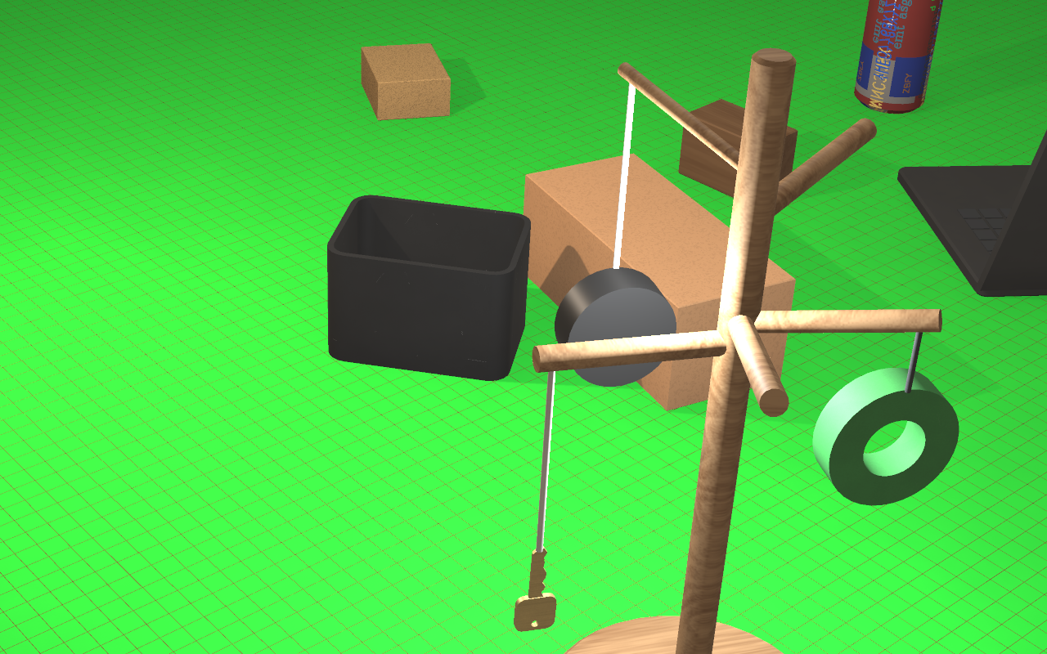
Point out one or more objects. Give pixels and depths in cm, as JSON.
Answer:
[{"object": "cap", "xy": [613, 317], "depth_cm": 87.0}]

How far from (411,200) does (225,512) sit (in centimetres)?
30.2

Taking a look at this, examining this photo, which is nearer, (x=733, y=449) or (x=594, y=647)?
(x=733, y=449)

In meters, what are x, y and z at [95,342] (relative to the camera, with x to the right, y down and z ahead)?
(-0.312, 0.011, 1.248)

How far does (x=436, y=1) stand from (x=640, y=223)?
68.8 centimetres

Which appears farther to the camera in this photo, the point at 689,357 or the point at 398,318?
the point at 398,318

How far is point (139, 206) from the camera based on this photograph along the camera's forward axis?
4.690 ft

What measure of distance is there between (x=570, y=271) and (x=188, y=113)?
48.3 cm

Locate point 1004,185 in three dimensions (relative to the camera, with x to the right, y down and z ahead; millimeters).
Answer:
(427, -126, 1519)

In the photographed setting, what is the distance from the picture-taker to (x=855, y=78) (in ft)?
5.708

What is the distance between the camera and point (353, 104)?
1.626 m

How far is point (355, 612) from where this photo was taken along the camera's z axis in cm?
101.1

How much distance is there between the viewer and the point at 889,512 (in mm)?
1121

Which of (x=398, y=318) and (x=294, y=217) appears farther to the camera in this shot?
(x=294, y=217)

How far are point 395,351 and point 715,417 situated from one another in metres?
0.444

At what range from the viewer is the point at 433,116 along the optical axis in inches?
63.35

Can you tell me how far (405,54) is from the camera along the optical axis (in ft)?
5.369

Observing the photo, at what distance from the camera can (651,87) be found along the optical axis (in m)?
0.813
